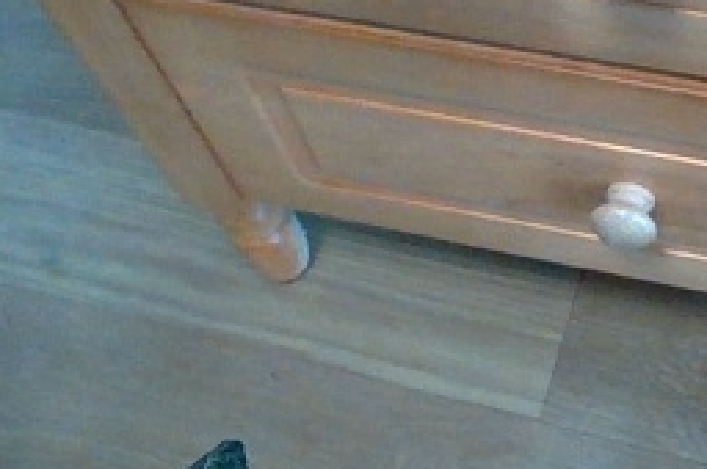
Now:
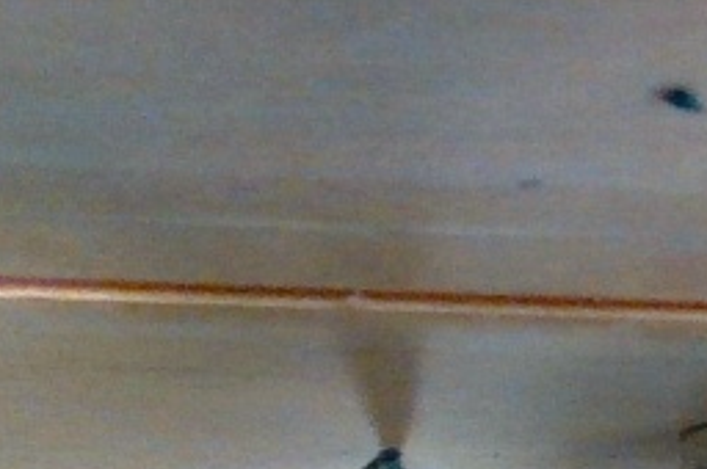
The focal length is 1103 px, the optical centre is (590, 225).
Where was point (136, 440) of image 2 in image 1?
out of view
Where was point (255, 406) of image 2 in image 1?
out of view
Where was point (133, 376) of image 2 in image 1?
out of view
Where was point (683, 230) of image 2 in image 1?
out of view
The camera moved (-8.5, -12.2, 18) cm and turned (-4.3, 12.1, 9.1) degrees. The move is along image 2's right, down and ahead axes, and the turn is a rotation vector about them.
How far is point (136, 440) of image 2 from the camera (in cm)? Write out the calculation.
Same point in image 1: out of view, so can't triangulate
Estimated depth ≈ 9.9 cm
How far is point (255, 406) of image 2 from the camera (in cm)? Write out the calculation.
Same point in image 1: out of view, so can't triangulate
Estimated depth ≈ 9.1 cm
